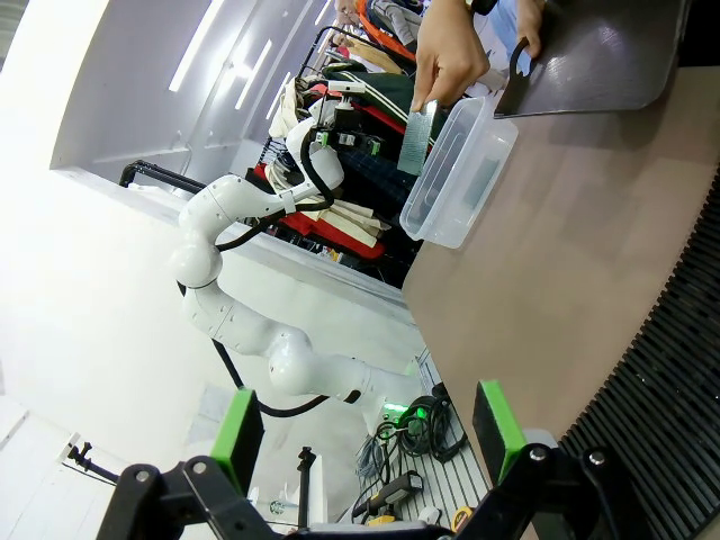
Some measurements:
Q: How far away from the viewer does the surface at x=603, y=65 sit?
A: 0.392 metres
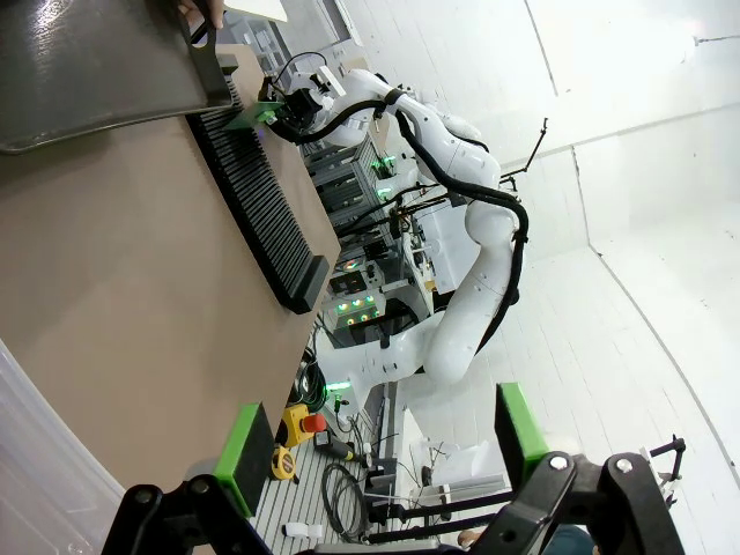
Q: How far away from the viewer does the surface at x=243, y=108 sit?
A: 0.754 metres
